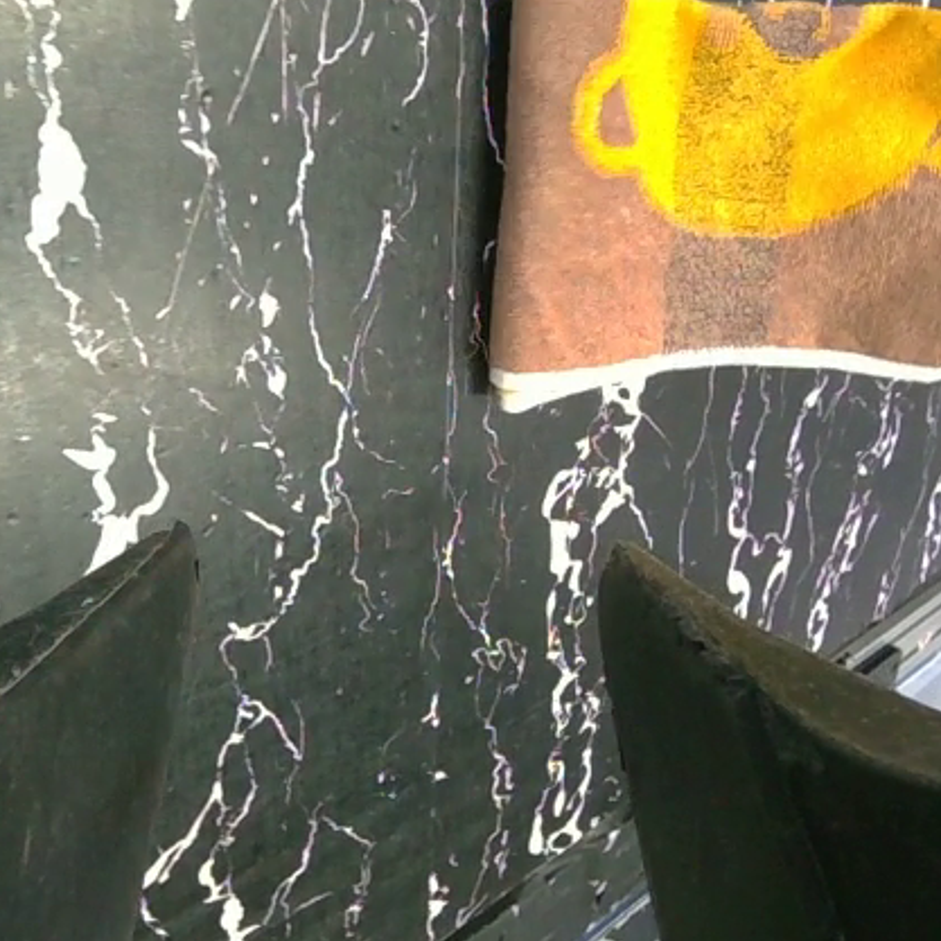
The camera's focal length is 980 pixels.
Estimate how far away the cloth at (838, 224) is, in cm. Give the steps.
True size ≈ 12.2 cm
Endpoints: (829, 365), (853, 7)
Size in the image = sqrt((853 - 829)^2 + (365 - 7)^2) = 359 px
Depth = focal length * true size / size in the image = 980 * 12.2 / 359 = 33.3 cm
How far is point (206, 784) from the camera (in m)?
0.312
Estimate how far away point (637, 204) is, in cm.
32.2
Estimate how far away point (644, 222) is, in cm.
32.6
